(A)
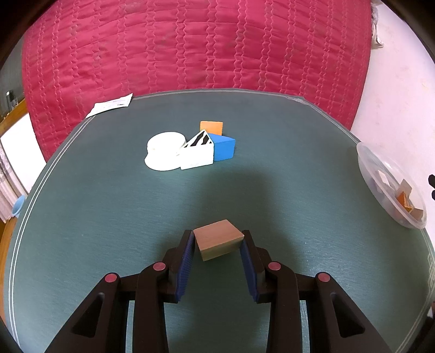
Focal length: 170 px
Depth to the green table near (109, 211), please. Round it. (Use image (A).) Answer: 0.15 meters
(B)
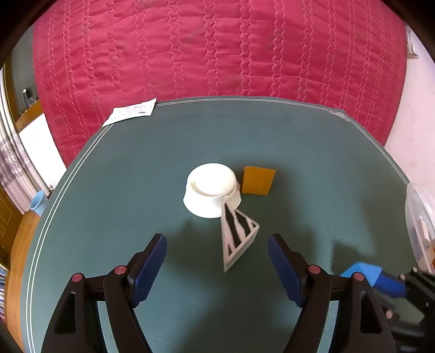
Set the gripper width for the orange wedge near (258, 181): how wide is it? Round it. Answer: 0.03 meters
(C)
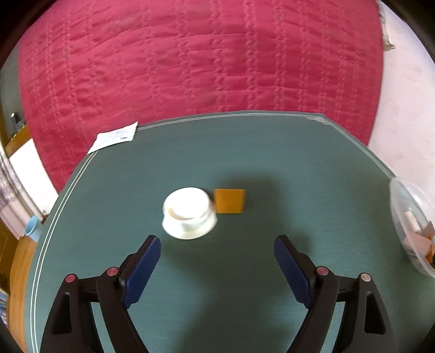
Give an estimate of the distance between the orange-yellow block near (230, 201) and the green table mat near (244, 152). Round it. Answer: 0.14 meters
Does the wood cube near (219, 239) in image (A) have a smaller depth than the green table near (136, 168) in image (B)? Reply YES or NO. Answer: YES
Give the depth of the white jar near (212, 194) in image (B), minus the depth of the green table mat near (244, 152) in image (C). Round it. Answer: -0.14 meters
